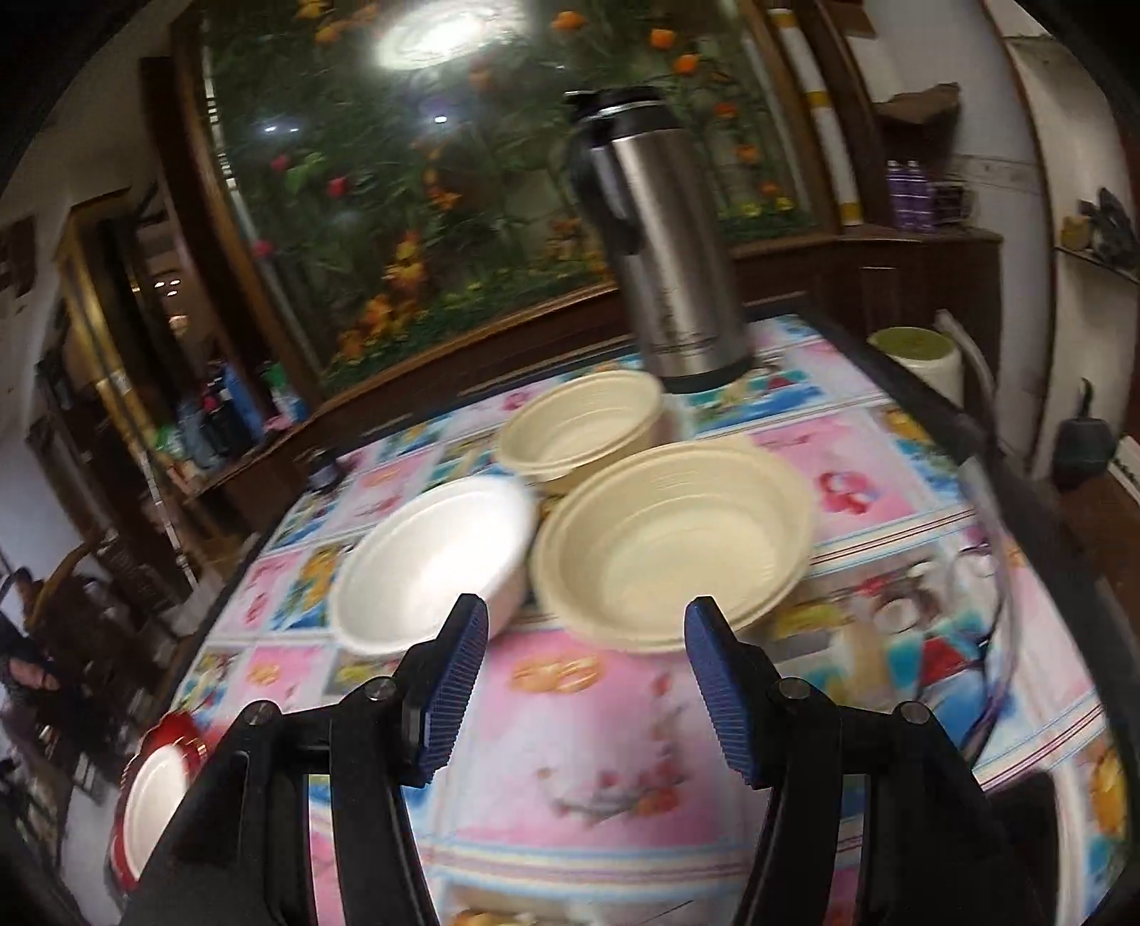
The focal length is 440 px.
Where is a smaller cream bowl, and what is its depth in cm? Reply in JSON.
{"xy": [581, 432], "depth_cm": 40.7}
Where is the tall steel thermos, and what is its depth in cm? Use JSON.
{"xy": [663, 236], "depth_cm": 33.3}
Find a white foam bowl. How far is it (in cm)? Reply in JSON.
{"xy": [435, 563], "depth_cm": 30.4}
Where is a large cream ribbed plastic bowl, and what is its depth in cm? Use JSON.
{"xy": [674, 549], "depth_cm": 26.2}
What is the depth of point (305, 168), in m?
0.90
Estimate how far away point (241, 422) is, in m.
1.39
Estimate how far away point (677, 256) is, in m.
0.35
